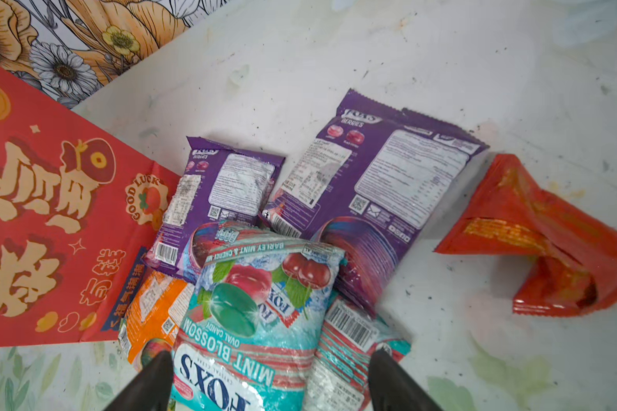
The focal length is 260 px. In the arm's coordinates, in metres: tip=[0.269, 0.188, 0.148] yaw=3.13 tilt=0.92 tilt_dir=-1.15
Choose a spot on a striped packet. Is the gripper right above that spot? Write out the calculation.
Striped packet: pixel (349, 333)
Where the gripper would land: (344, 340)
Gap right in the picture: about 0.004 m
Gap up in the picture: about 0.004 m
Picture right, in the arm's axes = (cos(yaw), sin(yaw)) = (cos(3.13), sin(3.13)) = (-1.000, 0.012)
Picture up, in the arm's axes = (-sin(yaw), cos(yaw)) = (-0.012, -1.000)
Move = gap right * picture right + gap up * picture up = 0.004 * (-1.000, 0.012) + 0.004 * (-0.012, -1.000) = (-0.004, -0.004) m
Target = tip + move = (0.269, 0.188) + (-0.004, -0.004) = (0.265, 0.184) m
Distance to move = sqrt((-0.004)^2 + (-0.004)^2) = 0.006 m
Lined up (within 0.02 m)? 0.006 < 0.02, so yes
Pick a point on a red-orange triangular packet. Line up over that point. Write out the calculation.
Red-orange triangular packet: pixel (551, 243)
Where the gripper would land: (344, 340)
Gap right in the picture: about 0.119 m
Gap up in the picture: about 0.049 m
Picture right, in the arm's axes = (cos(yaw), sin(yaw)) = (cos(3.13), sin(3.13)) = (-1.000, 0.012)
Picture up, in the arm's axes = (-sin(yaw), cos(yaw)) = (-0.012, -1.000)
Move = gap right * picture right + gap up * picture up = 0.119 * (-1.000, 0.012) + 0.049 * (-0.012, -1.000) = (-0.120, -0.048) m
Target = tip + move = (0.269, 0.188) + (-0.120, -0.048) = (0.149, 0.140) m
Distance to move = sqrt((-0.120)^2 + (-0.048)^2) = 0.129 m
Lined up already (within 0.02 m)? 0.129 >= 0.02, so no
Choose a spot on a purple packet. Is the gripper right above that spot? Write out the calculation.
Purple packet: pixel (223, 198)
Where the gripper would land: (344, 340)
Gap right in the picture: about -0.115 m
Gap up in the picture: about 0.126 m
Picture right, in the arm's axes = (cos(yaw), sin(yaw)) = (cos(3.13), sin(3.13)) = (-1.000, 0.012)
Picture up, in the arm's axes = (-sin(yaw), cos(yaw)) = (-0.012, -1.000)
Move = gap right * picture right + gap up * picture up = -0.115 * (-1.000, 0.012) + 0.126 * (-0.012, -1.000) = (0.113, -0.127) m
Target = tip + move = (0.269, 0.188) + (0.113, -0.127) = (0.382, 0.061) m
Distance to move = sqrt(0.113^2 + (-0.127)^2) = 0.170 m
Lined up (within 0.02 m)? 0.170 >= 0.02, so no
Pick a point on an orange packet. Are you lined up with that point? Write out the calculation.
Orange packet: pixel (155, 313)
Where the gripper would land: (344, 340)
Gap right in the picture: about -0.192 m
Gap up in the picture: about 0.019 m
Picture right, in the arm's axes = (cos(yaw), sin(yaw)) = (cos(3.13), sin(3.13)) = (-1.000, 0.012)
Picture up, in the arm's axes = (-sin(yaw), cos(yaw)) = (-0.012, -1.000)
Move = gap right * picture right + gap up * picture up = -0.192 * (-1.000, 0.012) + 0.019 * (-0.012, -1.000) = (0.192, -0.021) m
Target = tip + move = (0.269, 0.188) + (0.192, -0.021) = (0.461, 0.167) m
Distance to move = sqrt(0.192^2 + (-0.021)^2) = 0.193 m
Lined up (within 0.02 m)? 0.193 >= 0.02, so no
